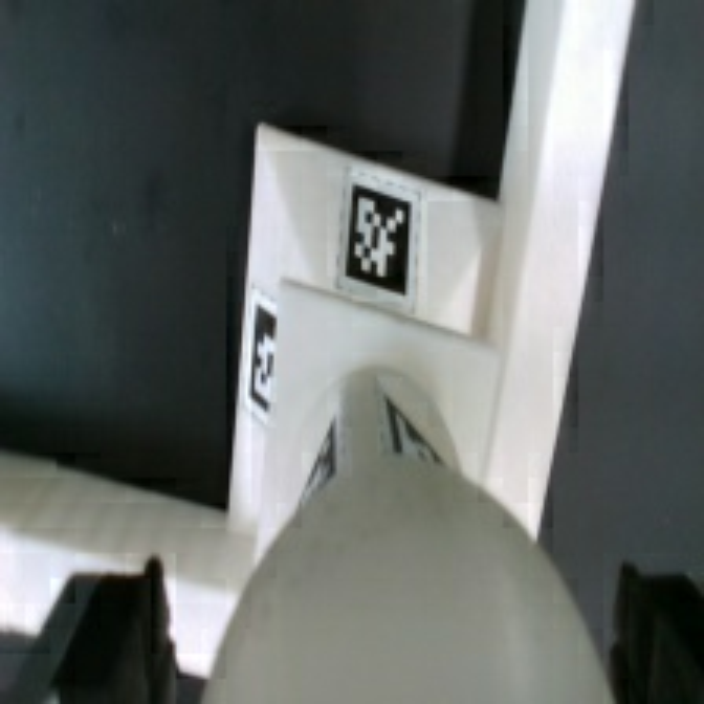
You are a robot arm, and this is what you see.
Need to know the nearer one: the spot at pixel [36, 432] or the spot at pixel [545, 51]. Answer: The spot at pixel [545, 51] sits closer.
Quick sanity check: the spot at pixel [36, 532] more than 10 inches out from the camera? Answer: No.
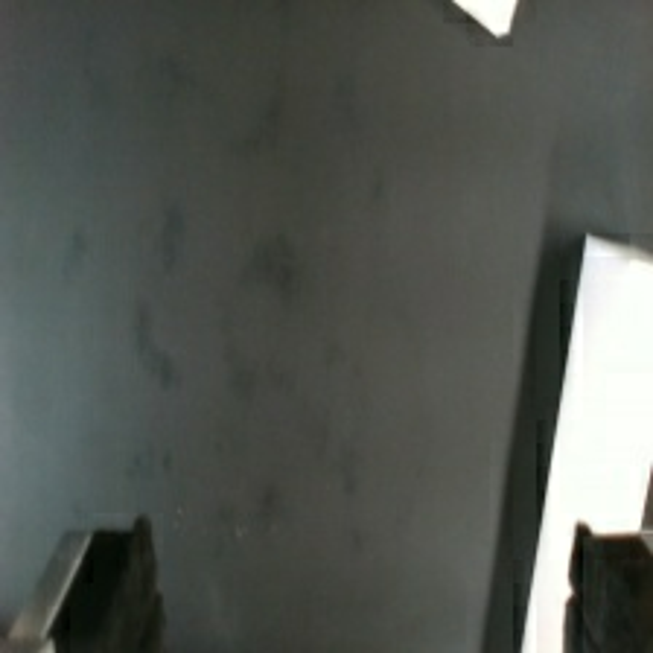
Quick sanity check: the spot at pixel [555, 558] more than 4 inches out from the camera? Answer: Yes.
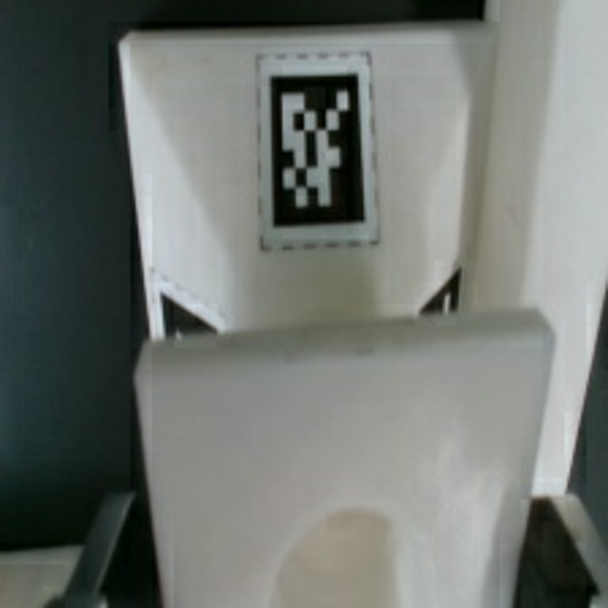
Quick sanity check: the spot at pixel [533, 85] more than 2 inches out from the camera? Answer: Yes.
